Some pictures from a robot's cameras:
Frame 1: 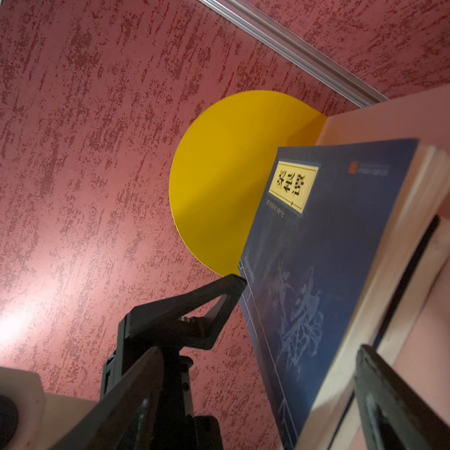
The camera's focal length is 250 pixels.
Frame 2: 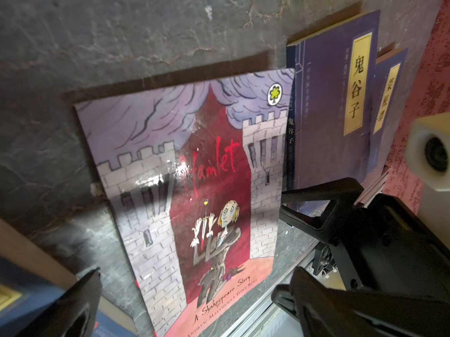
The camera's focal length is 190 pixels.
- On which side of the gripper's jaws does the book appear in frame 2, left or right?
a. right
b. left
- a
